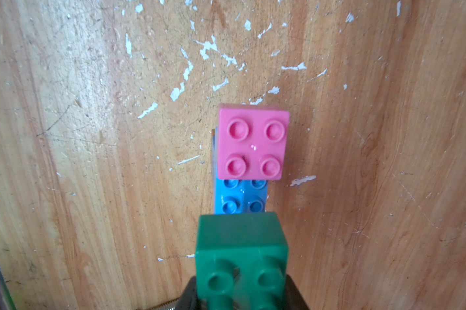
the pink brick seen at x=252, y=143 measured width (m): 0.032
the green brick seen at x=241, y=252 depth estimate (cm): 7.2
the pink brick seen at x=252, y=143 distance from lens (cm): 10.1
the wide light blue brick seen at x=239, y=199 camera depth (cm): 13.1
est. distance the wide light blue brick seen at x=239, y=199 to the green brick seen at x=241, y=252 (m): 0.059
